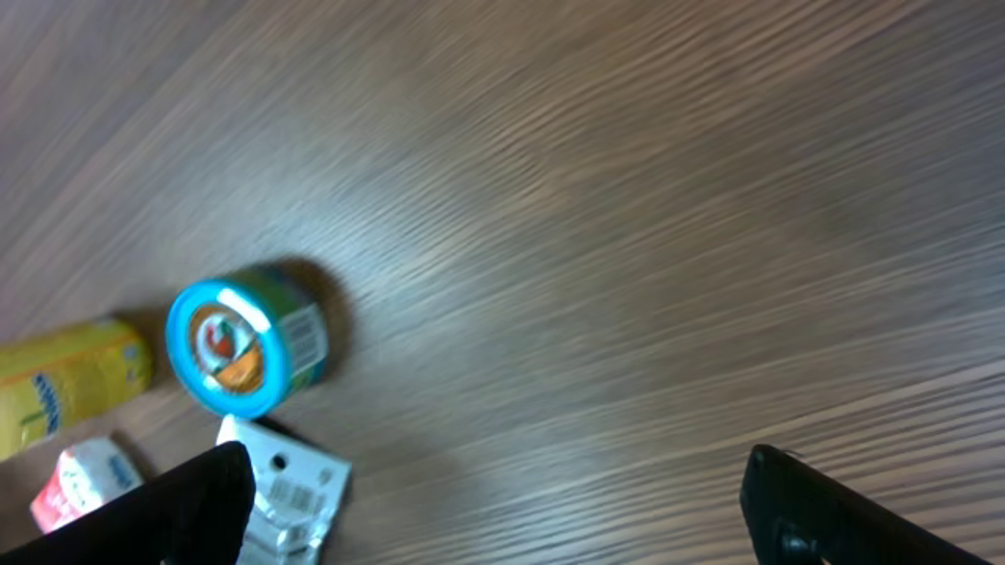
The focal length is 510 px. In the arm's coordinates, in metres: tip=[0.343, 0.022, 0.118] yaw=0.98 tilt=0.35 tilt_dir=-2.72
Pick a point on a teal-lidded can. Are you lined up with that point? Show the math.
Teal-lidded can: pixel (245, 335)
Going straight down, the gripper lands at: (591, 293)
Error right in the picture ~ -0.157 m
Error up in the picture ~ -0.027 m
Picture right, in the arm's axes = (cos(yaw), sin(yaw)) = (cos(0.98), sin(0.98)) = (0.557, 0.830)
Picture up, in the arm's axes = (-sin(yaw), cos(yaw)) = (-0.830, 0.557)
Move = error right * picture right + error up * picture up = -0.157 * (0.557, 0.830) + (-0.027) * (-0.830, 0.557) = (-0.065, -0.145) m
Target = tip + move = (0.343, 0.022) + (-0.065, -0.145) = (0.278, -0.123) m
Distance to move = sqrt((-0.065)**2 + (-0.145)**2) = 0.159 m
Lined up (within 0.02 m)? 0.159 >= 0.02, so no
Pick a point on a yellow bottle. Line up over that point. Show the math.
Yellow bottle: pixel (79, 369)
Going straight down, the gripper lands at: (591, 293)
Error right in the picture ~ -0.268 m
Error up in the picture ~ -0.057 m
Picture right, in the arm's axes = (cos(yaw), sin(yaw)) = (cos(0.98), sin(0.98)) = (0.557, 0.830)
Picture up, in the arm's axes = (-sin(yaw), cos(yaw)) = (-0.830, 0.557)
Move = error right * picture right + error up * picture up = -0.268 * (0.557, 0.830) + (-0.057) * (-0.830, 0.557) = (-0.102, -0.254) m
Target = tip + move = (0.343, 0.022) + (-0.102, -0.254) = (0.241, -0.232) m
Distance to move = sqrt((-0.102)**2 + (-0.254)**2) = 0.274 m
Lined up before the move (within 0.02 m)? 0.274 >= 0.02, so no
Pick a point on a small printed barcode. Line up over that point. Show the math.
Small printed barcode: pixel (305, 322)
Going straight down, the gripper lands at: (591, 293)
Error right in the picture ~ -0.137 m
Error up in the picture ~ -0.024 m
Picture right, in the arm's axes = (cos(yaw), sin(yaw)) = (cos(0.98), sin(0.98)) = (0.557, 0.830)
Picture up, in the arm's axes = (-sin(yaw), cos(yaw)) = (-0.830, 0.557)
Move = error right * picture right + error up * picture up = -0.137 * (0.557, 0.830) + (-0.024) * (-0.830, 0.557) = (-0.056, -0.127) m
Target = tip + move = (0.343, 0.022) + (-0.056, -0.127) = (0.287, -0.105) m
Distance to move = sqrt((-0.056)**2 + (-0.127)**2) = 0.139 m
Lined up before the move (within 0.02 m)? 0.139 >= 0.02, so no
